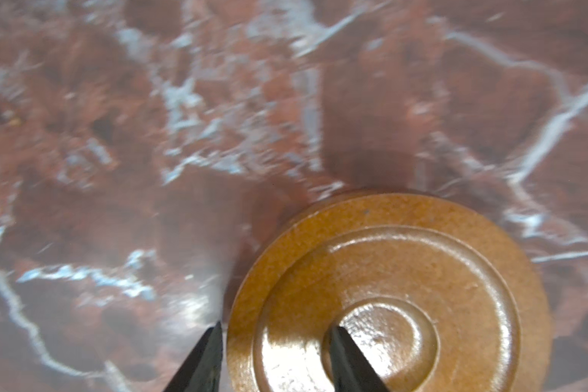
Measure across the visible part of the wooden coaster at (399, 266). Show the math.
Actual size: about 10.2 cm
Edges: (232, 308), (548, 310)
Size in the image = sqrt((548 - 232)^2 + (310 - 308)^2) = 316 px
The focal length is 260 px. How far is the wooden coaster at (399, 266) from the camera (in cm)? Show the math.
Depth = focal length * actual size / size in the image = 260 * 10.2 / 316 = 8.4 cm
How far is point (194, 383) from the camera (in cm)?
6.7
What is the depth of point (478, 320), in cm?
8.6
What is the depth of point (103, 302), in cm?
10.3
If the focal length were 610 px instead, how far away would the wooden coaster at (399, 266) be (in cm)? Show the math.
Depth = focal length * actual size / size in the image = 610 * 10.2 / 316 = 19.7 cm
